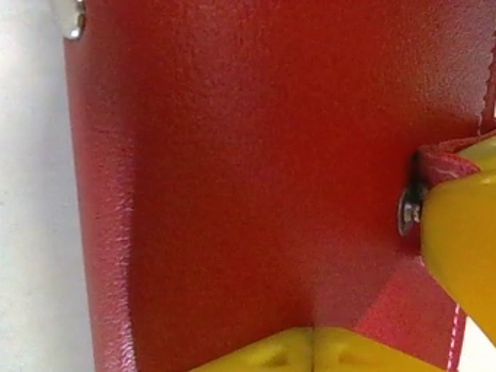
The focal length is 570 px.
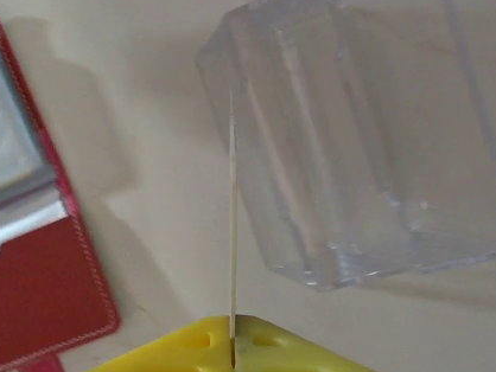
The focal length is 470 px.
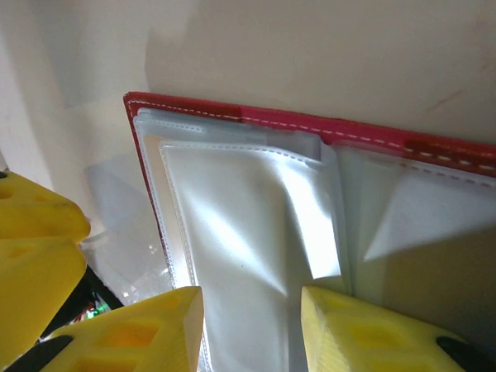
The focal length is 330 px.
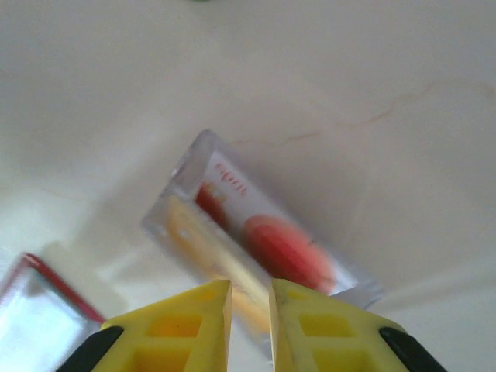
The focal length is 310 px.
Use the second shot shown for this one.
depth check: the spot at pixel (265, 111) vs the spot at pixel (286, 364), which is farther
The spot at pixel (265, 111).
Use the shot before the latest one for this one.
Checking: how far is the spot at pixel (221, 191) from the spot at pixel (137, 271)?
Around 16.0 cm.
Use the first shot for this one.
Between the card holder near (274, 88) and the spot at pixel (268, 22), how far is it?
Around 0.8 cm.
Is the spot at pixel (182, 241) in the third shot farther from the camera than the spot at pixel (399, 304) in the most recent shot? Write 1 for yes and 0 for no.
0
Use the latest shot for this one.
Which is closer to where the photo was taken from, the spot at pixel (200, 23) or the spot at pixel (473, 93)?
The spot at pixel (473, 93).
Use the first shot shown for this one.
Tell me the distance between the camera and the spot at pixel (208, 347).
Around 8.0 cm.
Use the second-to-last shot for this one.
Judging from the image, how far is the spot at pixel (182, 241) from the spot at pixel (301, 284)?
Around 5.7 cm.
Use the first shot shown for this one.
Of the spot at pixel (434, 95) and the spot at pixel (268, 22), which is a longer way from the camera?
The spot at pixel (434, 95).
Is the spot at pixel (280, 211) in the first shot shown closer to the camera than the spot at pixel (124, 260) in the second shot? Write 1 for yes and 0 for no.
1
